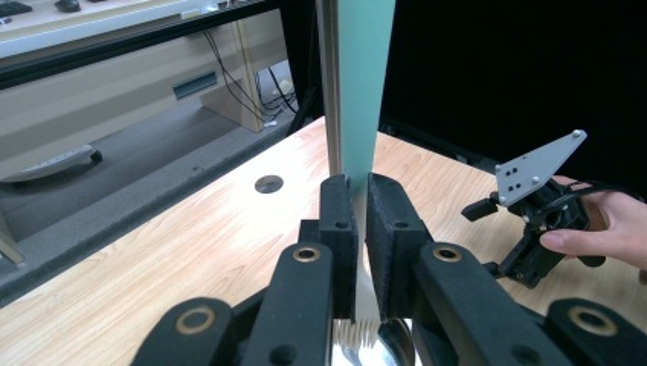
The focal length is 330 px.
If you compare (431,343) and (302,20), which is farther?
(302,20)

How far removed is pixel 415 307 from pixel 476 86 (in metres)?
1.07

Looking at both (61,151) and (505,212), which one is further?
(61,151)

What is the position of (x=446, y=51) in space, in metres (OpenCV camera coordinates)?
(0.374, -0.404, 1.006)

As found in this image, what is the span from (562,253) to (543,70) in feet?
2.40

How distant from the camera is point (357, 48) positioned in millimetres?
79

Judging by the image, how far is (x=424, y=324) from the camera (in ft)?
0.24

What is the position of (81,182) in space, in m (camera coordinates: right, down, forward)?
(-1.211, -0.006, 1.643)

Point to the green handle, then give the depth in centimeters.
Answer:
(365, 84), 8.4 centimeters

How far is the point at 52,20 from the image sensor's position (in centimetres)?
107.4

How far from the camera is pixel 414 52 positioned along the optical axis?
1083mm

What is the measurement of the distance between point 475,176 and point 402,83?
72.4 cm

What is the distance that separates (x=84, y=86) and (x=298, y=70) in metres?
0.92

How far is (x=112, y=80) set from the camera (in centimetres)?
126.4

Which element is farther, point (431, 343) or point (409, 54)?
point (409, 54)

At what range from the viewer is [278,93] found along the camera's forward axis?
2.17m

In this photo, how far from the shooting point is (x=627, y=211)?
304mm

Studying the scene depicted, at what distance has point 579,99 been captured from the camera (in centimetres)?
84.0
